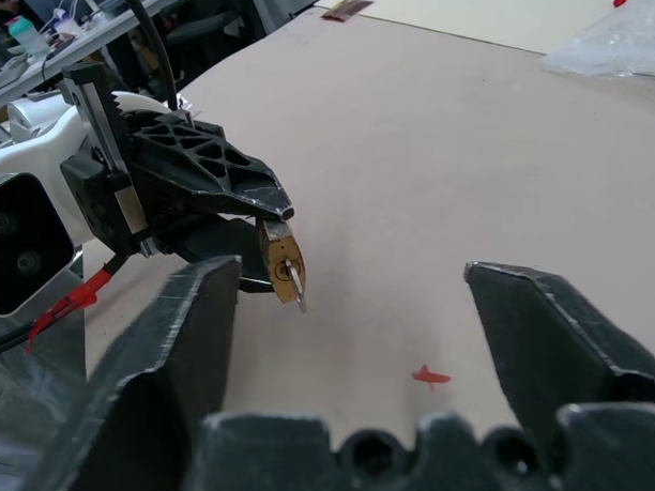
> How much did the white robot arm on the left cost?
Can't tell from the photo.
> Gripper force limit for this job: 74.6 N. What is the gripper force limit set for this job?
74.6 N
> Please determine whether pixel [599, 217] is closer to the camera than pixel [133, 200].
no
> Is pixel [578, 31] less than 57 centimetres out from the lens?
yes
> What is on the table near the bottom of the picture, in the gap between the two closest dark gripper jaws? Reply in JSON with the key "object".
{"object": "small red star-shaped mark"}
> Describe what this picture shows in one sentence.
A black gripper on a white robot arm at left holds a brass-coloured lock with a silver key in it over a pale table, while another gripper's dark jaws are open in the foreground.
> From this vantage point, how far off is pixel [558, 135] (centimetres)?
approx. 24.8 centimetres
> Could you check which is nearer to the camera, the small silver key at [296, 282] or pixel [385, 351]?
the small silver key at [296, 282]
